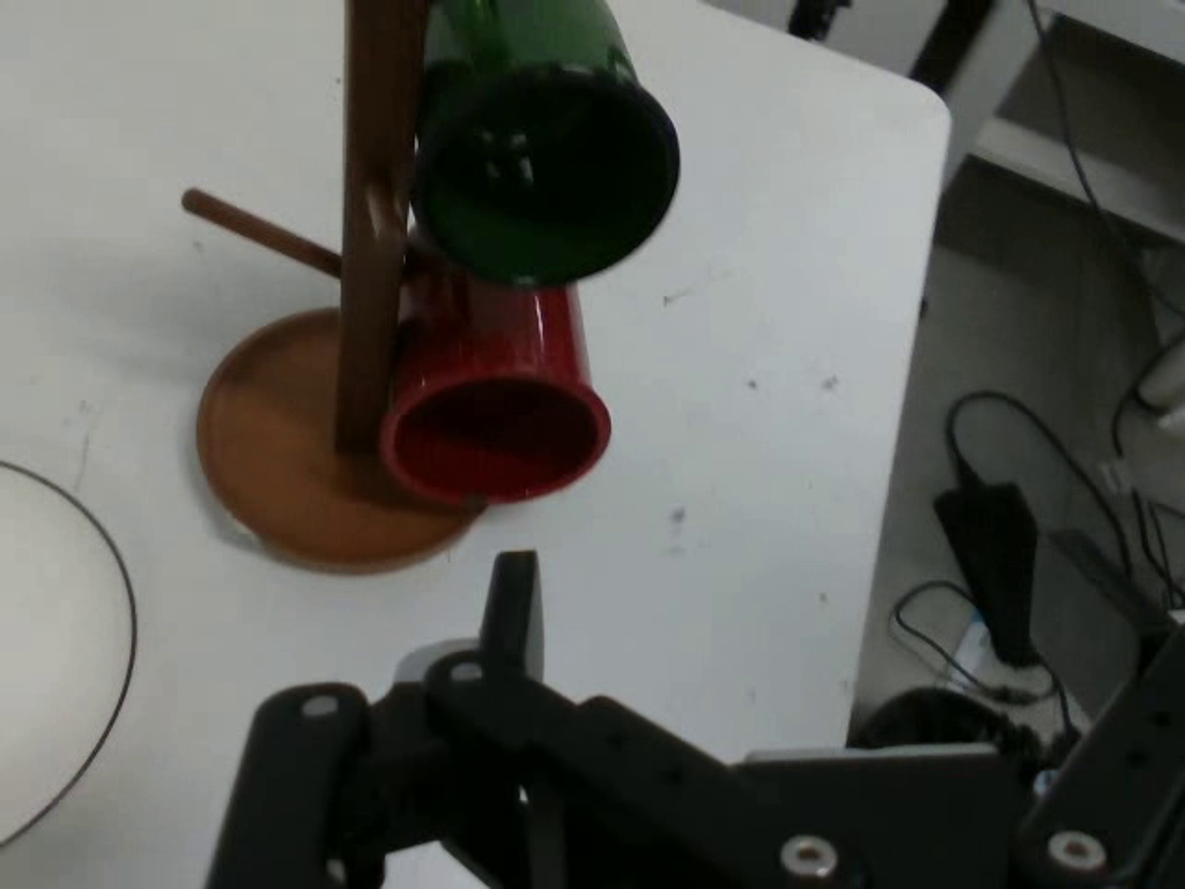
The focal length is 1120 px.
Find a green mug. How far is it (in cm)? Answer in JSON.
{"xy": [548, 156], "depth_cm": 43.0}
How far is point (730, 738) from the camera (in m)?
0.515
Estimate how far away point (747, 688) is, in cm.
52.9
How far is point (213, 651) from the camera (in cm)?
48.7
